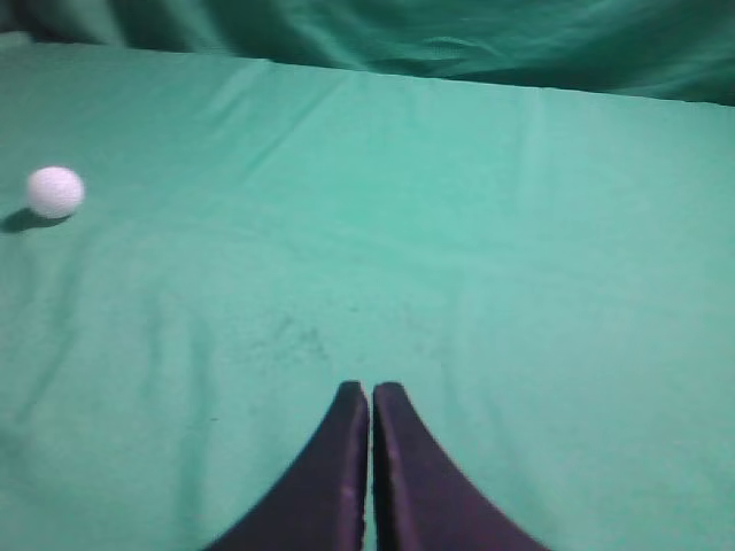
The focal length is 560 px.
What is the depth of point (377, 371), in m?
0.324
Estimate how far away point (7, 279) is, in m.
0.401
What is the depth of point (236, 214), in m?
0.461
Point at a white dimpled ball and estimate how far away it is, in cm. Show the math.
Pixel: (54, 186)
Opposite edges: (56, 167), (56, 217)
Span in pixels = 217 - 167 = 50 px
True span: about 4.0 cm
Distance = focal length * true span / span in pixels = 560 * 4.0 / 50 = 44.8 cm
